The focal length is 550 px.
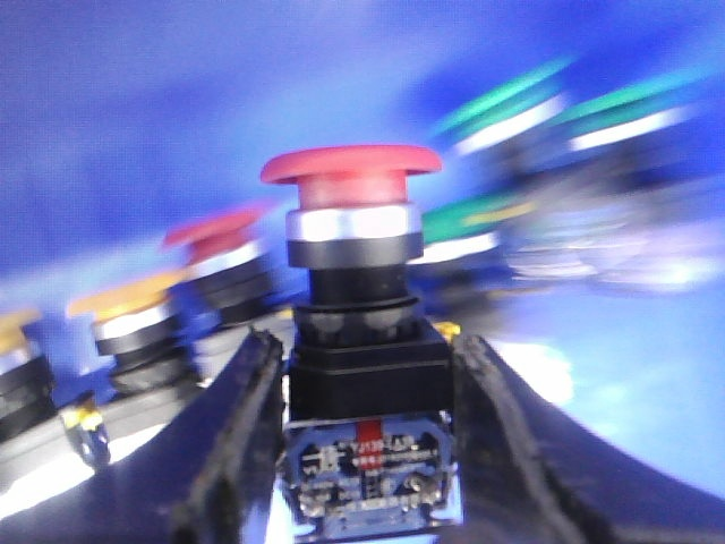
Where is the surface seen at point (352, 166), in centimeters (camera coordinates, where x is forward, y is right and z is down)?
(10.2, -0.2, -1.5)

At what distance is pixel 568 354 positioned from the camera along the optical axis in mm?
241

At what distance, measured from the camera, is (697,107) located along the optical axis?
0.206 metres

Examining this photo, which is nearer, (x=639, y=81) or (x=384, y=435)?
(x=384, y=435)

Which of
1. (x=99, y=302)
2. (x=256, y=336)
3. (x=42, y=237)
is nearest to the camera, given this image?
(x=256, y=336)

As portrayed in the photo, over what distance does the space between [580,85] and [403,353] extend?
184mm

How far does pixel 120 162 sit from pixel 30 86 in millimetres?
42

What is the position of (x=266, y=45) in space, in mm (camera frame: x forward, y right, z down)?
(224, -39, -81)

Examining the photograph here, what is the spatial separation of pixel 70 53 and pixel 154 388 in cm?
13.0

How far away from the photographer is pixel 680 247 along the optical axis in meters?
0.219

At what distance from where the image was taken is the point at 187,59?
22.0cm

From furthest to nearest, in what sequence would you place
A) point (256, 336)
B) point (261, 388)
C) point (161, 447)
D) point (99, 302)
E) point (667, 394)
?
point (667, 394) → point (99, 302) → point (256, 336) → point (261, 388) → point (161, 447)

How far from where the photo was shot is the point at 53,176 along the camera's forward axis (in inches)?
8.46

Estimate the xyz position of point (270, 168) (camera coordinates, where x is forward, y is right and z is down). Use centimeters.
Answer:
(10.8, -1.8, -1.5)

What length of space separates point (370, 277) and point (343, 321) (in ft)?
0.033

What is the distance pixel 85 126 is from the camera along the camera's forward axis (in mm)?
215

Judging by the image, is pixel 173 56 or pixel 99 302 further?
pixel 173 56

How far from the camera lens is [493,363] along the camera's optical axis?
100 millimetres

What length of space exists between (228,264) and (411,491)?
0.111 meters

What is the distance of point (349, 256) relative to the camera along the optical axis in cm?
10.5

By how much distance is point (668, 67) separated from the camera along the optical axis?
0.213 meters

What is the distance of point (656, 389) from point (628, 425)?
0.80 inches

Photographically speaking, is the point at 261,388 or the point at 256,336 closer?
the point at 261,388
